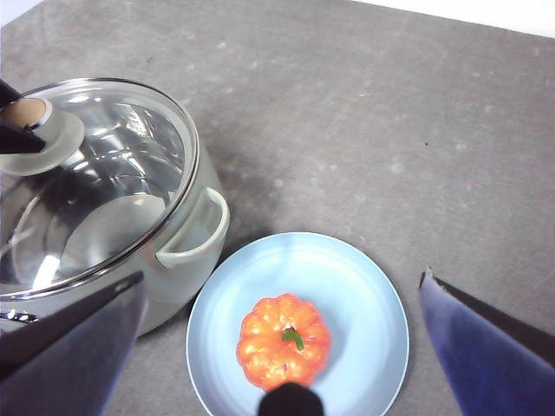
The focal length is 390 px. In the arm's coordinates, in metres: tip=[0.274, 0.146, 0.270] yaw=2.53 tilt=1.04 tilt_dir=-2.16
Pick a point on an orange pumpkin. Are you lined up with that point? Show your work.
Orange pumpkin: at (284, 344)
Where the gripper would land, going straight down: (290, 387)
Offset right in the image ≈ -0.005 m
Offset up in the image ≈ 0.044 m
Image right, in the arm's axes = (cos(yaw), sin(yaw)) = (cos(2.53), sin(2.53)) = (-0.819, 0.574)
Image up, in the arm's axes = (-sin(yaw), cos(yaw)) = (-0.574, -0.819)
Move = offset right × image right + offset up × image up = -0.005 × (-0.819, 0.574) + 0.044 × (-0.574, -0.819) = (-0.021, -0.039) m
Target = tip + move = (0.274, 0.146) + (-0.021, -0.039) = (0.253, 0.107) m
Distance to move = √((-0.021)² + (-0.039)²) = 0.044 m
Lined up (within 0.02 m)? 0.044 ≥ 0.02, so no
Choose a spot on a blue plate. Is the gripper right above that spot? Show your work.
Blue plate: at (316, 268)
Where the gripper would land, going straight down: (290, 387)
Offset right in the image ≈ 0.027 m
Offset up in the image ≈ 0.135 m
Image right, in the arm's axes = (cos(yaw), sin(yaw)) = (cos(2.53), sin(2.53)) = (-0.819, 0.574)
Image up, in the arm's axes = (-sin(yaw), cos(yaw)) = (-0.574, -0.819)
Move = offset right × image right + offset up × image up = 0.027 × (-0.819, 0.574) + 0.135 × (-0.574, -0.819) = (-0.100, -0.095) m
Target = tip + move = (0.274, 0.146) + (-0.100, -0.095) = (0.174, 0.051) m
Distance to move = √((-0.100)² + (-0.095)²) = 0.138 m
Lined up (within 0.02 m)? 0.138 ≥ 0.02, so no
